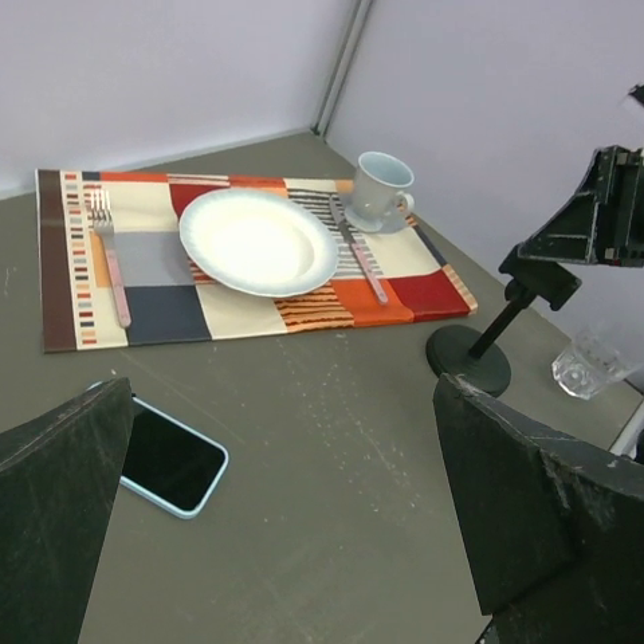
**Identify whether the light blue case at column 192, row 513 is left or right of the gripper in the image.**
left

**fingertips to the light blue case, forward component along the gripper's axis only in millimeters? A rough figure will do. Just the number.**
83

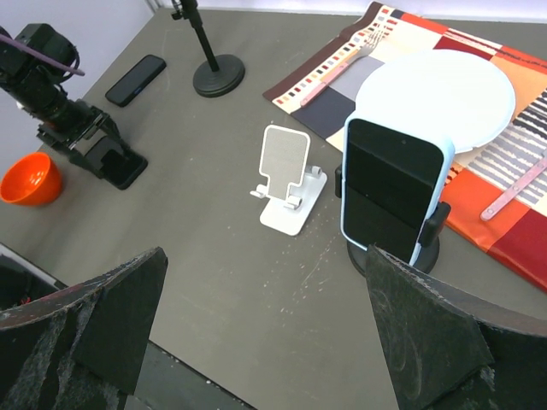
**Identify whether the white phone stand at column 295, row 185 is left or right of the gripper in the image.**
right

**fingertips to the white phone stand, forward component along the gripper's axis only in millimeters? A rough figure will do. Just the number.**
217

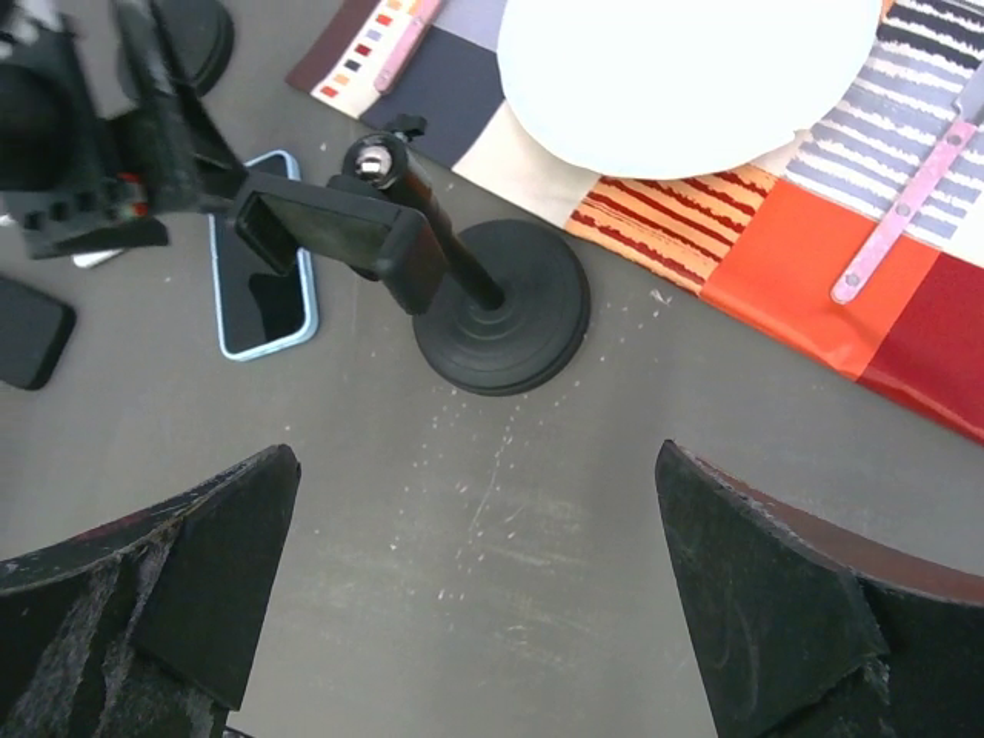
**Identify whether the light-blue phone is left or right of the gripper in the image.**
left

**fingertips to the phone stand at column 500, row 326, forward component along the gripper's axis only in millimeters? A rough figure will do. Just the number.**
173

